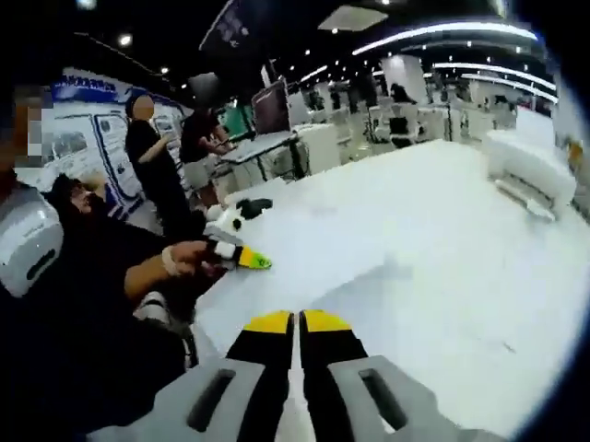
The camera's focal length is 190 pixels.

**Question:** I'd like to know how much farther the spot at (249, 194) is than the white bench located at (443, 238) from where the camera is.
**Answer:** About 40.5 centimetres.

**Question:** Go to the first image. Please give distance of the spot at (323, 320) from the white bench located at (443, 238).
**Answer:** About 33.7 centimetres.

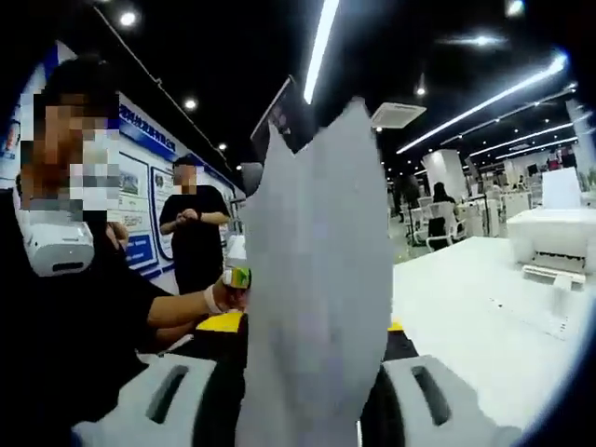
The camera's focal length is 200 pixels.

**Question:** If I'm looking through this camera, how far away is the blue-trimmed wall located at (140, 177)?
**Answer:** About 150.2 centimetres.

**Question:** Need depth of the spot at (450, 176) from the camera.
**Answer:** About 427.4 centimetres.

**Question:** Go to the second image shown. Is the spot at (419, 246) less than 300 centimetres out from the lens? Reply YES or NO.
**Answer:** YES.

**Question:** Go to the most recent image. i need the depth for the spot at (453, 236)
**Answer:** About 205.8 centimetres.

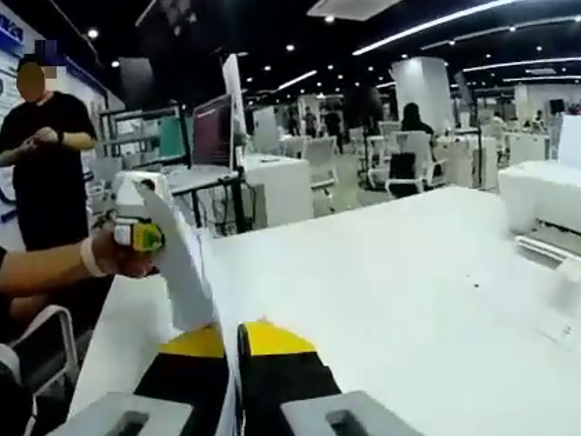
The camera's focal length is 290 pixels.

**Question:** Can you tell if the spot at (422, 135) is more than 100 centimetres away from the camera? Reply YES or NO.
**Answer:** YES.

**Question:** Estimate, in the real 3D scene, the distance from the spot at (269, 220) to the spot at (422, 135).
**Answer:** About 142.8 centimetres.

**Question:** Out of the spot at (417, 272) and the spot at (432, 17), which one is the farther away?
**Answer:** The spot at (432, 17).

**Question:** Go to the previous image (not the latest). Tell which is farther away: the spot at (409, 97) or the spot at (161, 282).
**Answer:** The spot at (409, 97).

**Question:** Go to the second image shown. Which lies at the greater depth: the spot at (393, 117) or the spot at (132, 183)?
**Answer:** The spot at (393, 117).

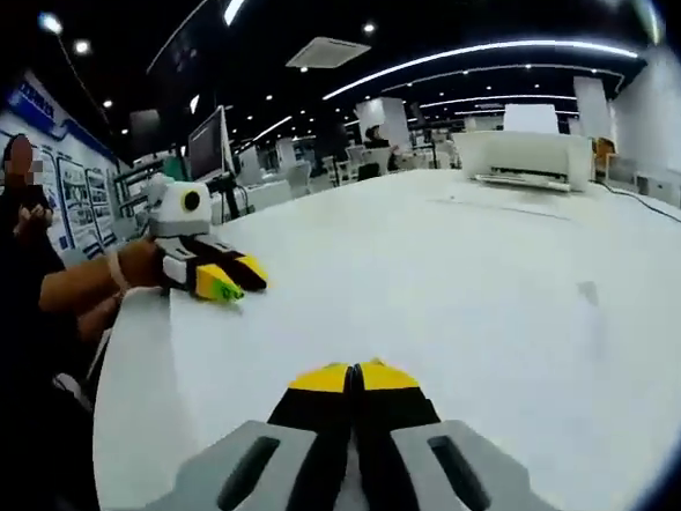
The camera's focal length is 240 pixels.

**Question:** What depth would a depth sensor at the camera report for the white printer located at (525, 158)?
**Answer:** About 48.2 centimetres.

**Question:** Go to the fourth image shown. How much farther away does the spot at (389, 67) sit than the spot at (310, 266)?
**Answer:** About 316.7 centimetres.

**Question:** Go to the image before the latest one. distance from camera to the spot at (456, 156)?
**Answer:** About 294.1 centimetres.

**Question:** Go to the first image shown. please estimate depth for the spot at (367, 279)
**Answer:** About 28.0 centimetres.

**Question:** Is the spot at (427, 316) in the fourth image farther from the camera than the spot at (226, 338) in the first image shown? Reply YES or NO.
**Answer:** NO.

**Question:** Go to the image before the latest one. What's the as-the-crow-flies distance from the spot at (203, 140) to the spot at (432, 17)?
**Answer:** About 432.6 centimetres.

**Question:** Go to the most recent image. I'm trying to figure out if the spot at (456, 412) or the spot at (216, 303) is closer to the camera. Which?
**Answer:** The spot at (456, 412).

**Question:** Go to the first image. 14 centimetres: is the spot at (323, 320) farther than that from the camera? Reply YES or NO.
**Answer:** NO.

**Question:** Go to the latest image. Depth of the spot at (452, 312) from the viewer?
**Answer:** About 14.8 centimetres.

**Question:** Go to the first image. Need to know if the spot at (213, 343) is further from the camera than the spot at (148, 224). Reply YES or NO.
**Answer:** NO.

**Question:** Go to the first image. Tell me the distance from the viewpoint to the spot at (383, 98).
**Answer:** About 268.8 centimetres.

